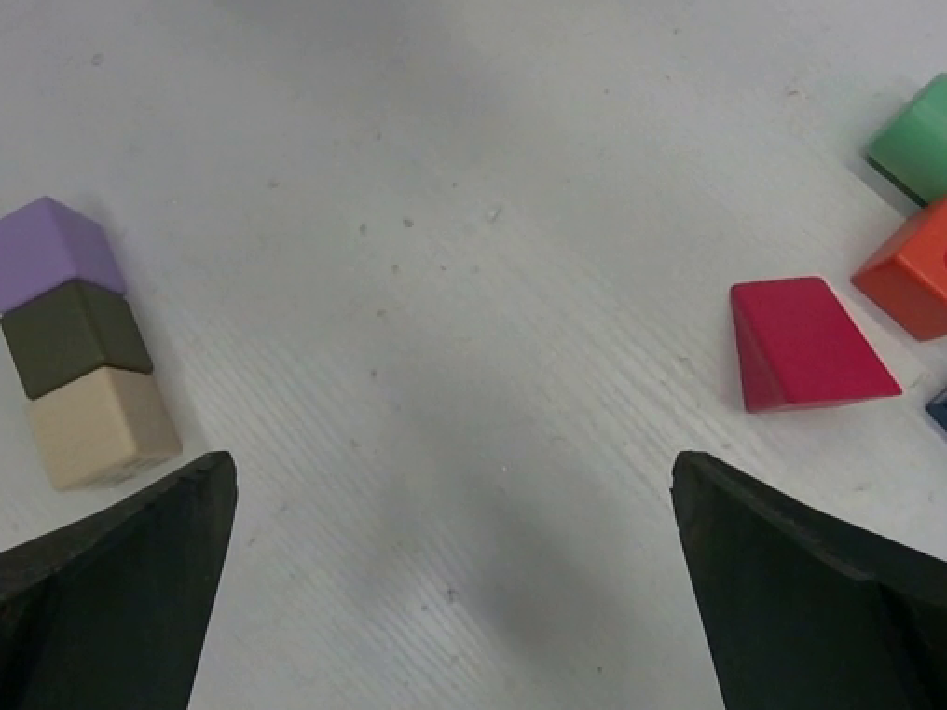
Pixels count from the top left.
> If a laser pointer's dot moved from the red wedge to the tan block seen at x=103, y=425 on a screen displaying this picture, would it travel right or left?
left
> If you stood behind the lens, would the tan block seen at x=103, y=425 be on your right compared to the red wedge?
no
> Would it be wrong to say the purple block seen at x=45, y=250 is in the right half of the picture?
yes
> A crop window starts centred on the image; to bring it closer to the dark olive block seen at x=75, y=334, should it slide right or left?
left
